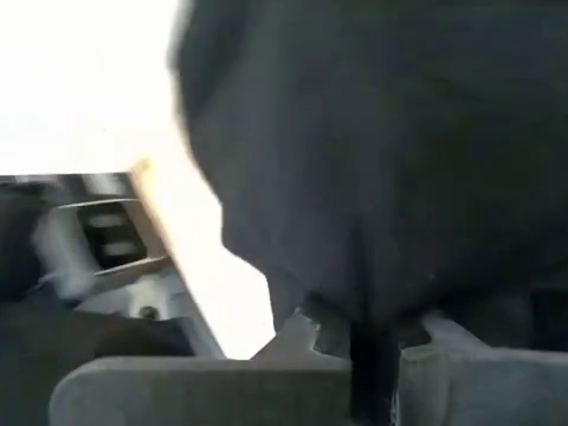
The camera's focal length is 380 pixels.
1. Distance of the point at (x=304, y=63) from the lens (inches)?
4.2 in
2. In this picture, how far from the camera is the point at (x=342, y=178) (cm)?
10.2 cm
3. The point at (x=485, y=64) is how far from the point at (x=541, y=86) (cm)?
1.5 cm
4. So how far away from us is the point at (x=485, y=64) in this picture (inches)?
3.7 in
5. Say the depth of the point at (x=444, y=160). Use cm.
9.5 cm
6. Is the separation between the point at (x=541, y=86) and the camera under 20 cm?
Yes
